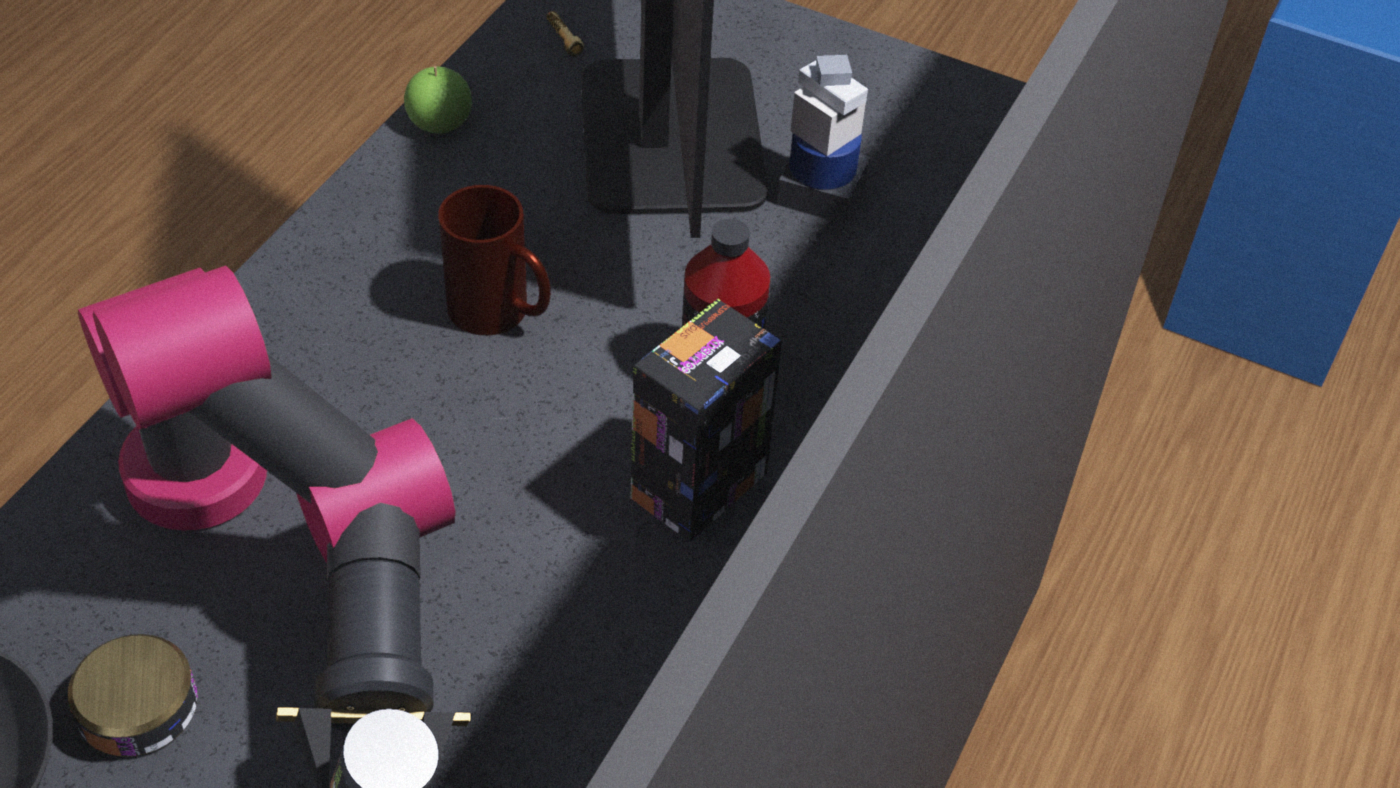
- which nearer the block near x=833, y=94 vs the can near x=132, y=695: the can
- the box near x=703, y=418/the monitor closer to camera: the box
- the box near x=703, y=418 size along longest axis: 0.19 m
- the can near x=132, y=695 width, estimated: 0.08 m
